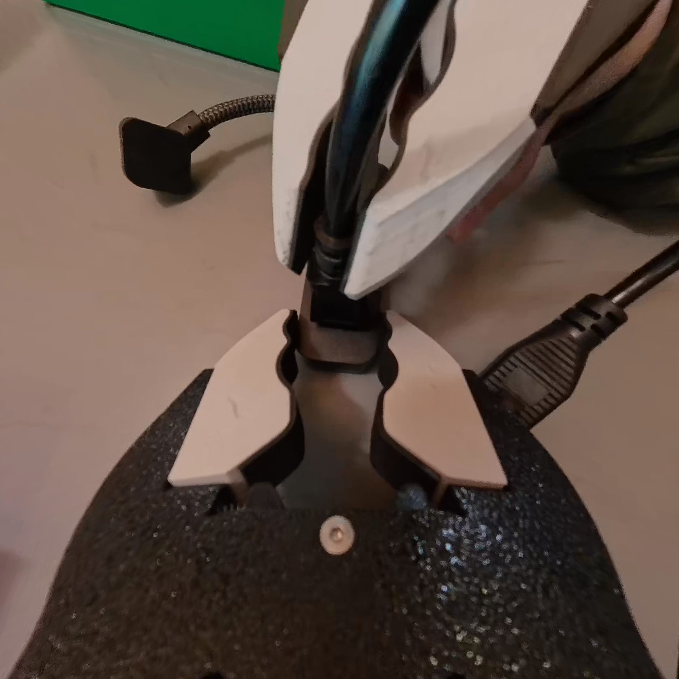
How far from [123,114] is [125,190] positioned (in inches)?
2.81

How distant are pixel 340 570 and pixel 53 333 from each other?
197 millimetres

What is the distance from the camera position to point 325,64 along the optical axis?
74 millimetres

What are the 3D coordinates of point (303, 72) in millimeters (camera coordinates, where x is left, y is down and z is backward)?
(10, -71, -76)

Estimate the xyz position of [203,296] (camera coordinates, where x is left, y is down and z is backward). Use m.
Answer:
(0.079, -0.025, -0.164)

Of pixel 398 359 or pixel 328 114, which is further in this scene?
pixel 398 359

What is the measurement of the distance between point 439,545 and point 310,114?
100 millimetres

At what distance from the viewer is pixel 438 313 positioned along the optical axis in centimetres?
16.1

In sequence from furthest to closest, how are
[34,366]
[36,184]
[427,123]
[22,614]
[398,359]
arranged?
[36,184], [34,366], [22,614], [398,359], [427,123]

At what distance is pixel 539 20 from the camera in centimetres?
6.1

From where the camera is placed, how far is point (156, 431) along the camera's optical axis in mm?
71

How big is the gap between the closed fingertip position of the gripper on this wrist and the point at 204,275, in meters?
0.087

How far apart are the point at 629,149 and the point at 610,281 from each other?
0.221ft

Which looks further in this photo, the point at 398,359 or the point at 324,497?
the point at 324,497

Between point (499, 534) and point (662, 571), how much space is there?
14.6 cm

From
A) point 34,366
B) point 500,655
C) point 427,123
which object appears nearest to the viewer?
point 500,655

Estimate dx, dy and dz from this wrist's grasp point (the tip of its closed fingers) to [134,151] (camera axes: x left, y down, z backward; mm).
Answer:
(111, -92, -13)

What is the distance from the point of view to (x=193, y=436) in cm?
7.0

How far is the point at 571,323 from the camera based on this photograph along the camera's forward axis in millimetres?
111

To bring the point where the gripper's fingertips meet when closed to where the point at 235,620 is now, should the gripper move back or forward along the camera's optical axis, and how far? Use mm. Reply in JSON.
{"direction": "back", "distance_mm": 103}

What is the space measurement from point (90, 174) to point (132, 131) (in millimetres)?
70

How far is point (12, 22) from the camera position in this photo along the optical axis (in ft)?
0.783

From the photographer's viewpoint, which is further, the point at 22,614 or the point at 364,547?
the point at 22,614

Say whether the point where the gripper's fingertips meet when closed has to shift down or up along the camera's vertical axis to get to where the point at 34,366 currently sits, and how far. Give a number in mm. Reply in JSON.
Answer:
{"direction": "down", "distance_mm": 25}

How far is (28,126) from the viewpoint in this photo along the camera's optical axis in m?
0.203

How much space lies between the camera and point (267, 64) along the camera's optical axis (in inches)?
8.58

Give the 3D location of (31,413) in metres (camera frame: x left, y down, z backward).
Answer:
(0.156, 0.038, -0.144)
